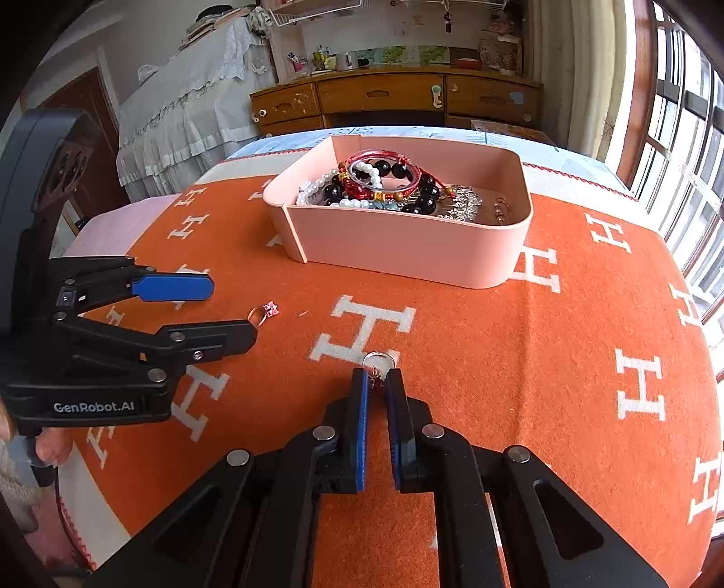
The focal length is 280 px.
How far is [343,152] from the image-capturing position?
0.237m

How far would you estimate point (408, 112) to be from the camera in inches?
32.87

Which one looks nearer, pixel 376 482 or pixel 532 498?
pixel 532 498

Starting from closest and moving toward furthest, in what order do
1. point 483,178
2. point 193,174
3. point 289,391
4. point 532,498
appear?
point 532,498, point 289,391, point 483,178, point 193,174

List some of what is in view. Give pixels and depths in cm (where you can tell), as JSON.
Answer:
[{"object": "wooden dresser", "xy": [394, 102], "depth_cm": 80.1}, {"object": "silver ring", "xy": [378, 361]}]

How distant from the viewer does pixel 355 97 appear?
0.818 meters

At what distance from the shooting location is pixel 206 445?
11.7cm

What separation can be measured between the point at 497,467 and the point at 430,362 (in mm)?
74

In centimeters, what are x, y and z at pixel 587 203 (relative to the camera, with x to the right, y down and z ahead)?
(21.8, -11.0, 20.5)

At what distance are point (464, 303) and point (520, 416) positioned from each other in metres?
0.070

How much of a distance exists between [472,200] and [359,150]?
121 millimetres

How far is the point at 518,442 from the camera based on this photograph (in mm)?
102

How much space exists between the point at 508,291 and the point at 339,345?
10.4 centimetres

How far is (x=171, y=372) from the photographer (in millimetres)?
88

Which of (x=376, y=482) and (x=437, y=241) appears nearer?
(x=376, y=482)

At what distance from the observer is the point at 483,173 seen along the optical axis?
0.208m

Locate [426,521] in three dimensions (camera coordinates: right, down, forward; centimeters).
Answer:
(2.2, 8.7, 8.9)

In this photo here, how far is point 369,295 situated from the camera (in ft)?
0.536
